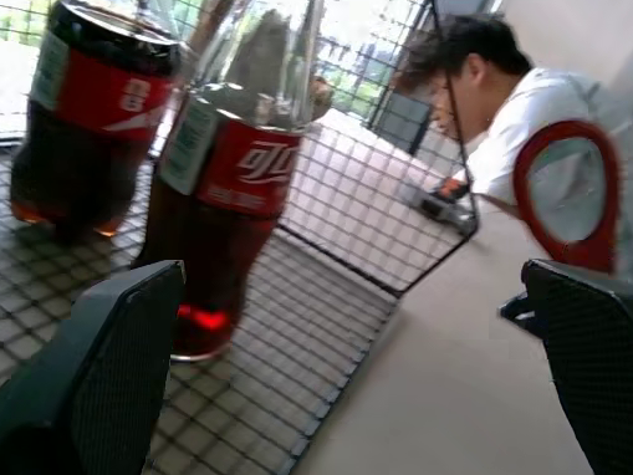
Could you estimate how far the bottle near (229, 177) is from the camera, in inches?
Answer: about 7.3 inches
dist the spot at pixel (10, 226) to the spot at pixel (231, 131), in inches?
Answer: about 5.7 inches
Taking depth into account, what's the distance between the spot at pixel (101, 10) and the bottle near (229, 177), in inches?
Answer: about 3.9 inches
